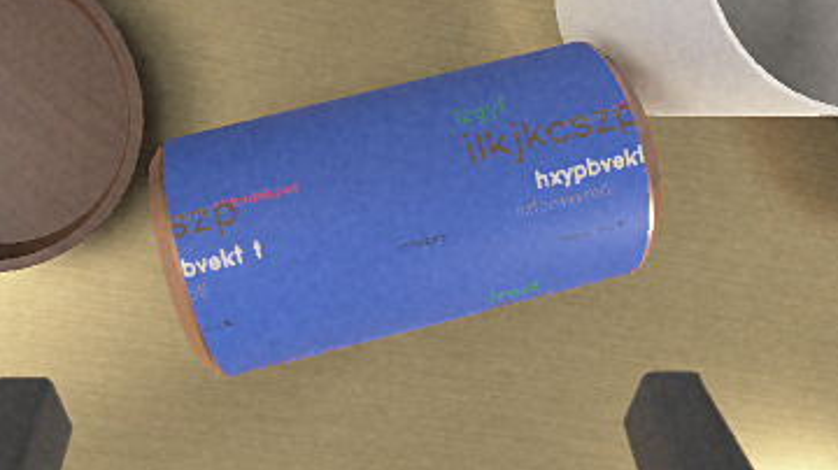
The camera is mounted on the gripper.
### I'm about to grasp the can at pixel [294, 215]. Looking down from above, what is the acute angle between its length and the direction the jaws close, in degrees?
13

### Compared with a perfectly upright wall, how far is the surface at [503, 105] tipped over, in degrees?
48

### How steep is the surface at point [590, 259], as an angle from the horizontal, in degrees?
40

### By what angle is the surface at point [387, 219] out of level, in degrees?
4

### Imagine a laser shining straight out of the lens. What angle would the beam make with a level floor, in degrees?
78

